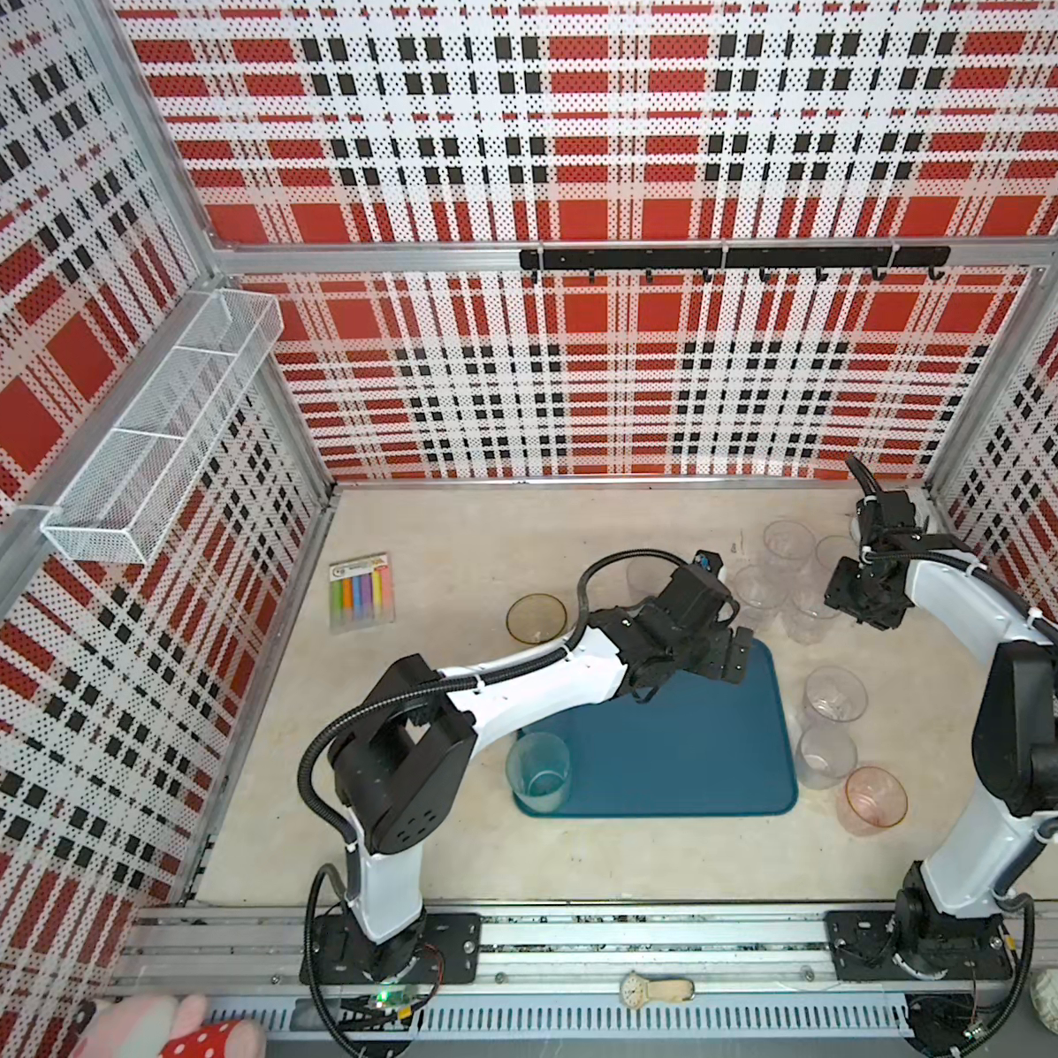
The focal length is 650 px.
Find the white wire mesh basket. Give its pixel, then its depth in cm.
(118, 504), 69.3 cm
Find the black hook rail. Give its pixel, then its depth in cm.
(541, 264), 90.0 cm
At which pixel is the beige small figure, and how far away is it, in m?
(636, 989), 0.708 m
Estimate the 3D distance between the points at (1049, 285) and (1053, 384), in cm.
13.9
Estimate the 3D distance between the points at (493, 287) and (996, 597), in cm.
77.9
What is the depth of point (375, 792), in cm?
48.3
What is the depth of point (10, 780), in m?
0.618
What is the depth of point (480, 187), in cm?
85.6
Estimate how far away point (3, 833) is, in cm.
61.0
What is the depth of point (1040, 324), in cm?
97.2
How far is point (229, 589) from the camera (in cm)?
98.3
